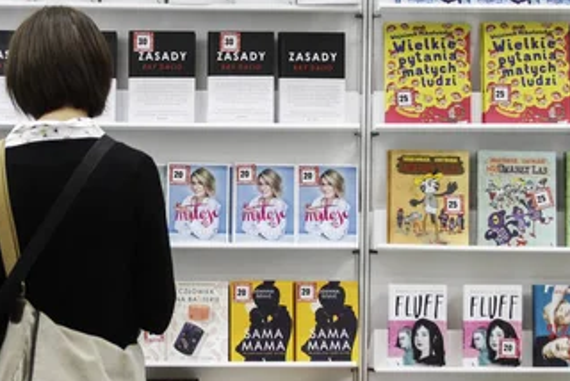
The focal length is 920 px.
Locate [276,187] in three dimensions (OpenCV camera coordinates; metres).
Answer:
(-0.03, -0.01, 3.58)

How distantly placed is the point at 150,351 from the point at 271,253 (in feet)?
2.02

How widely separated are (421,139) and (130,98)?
3.80ft

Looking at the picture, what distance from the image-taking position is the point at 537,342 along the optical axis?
3.67m

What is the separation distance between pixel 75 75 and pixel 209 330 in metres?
1.99

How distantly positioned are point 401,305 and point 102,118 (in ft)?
4.47

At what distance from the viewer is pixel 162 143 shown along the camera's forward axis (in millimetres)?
3630

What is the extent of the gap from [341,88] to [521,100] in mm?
694

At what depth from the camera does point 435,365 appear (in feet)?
11.8

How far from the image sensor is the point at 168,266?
5.93ft

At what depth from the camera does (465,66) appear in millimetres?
3633

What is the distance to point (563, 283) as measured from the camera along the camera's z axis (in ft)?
12.4

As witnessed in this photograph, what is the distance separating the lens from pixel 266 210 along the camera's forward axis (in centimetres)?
356

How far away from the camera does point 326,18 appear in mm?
3650

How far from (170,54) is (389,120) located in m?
0.88

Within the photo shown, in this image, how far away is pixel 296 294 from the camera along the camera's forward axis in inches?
142

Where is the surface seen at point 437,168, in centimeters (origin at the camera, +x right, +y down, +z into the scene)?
(59, -9, 364)

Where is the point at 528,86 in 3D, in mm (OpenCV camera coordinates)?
(930, -401, 3634)
